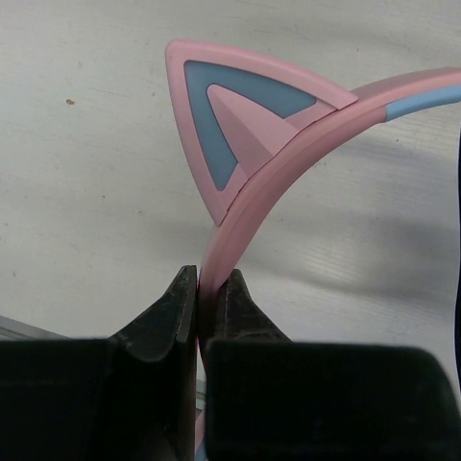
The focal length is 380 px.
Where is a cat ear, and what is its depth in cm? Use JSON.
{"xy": [241, 103], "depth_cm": 10.3}
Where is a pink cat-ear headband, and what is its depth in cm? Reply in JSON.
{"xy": [256, 117], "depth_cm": 10.4}
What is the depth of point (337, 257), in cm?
28.7
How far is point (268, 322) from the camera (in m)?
0.091
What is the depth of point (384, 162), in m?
0.267
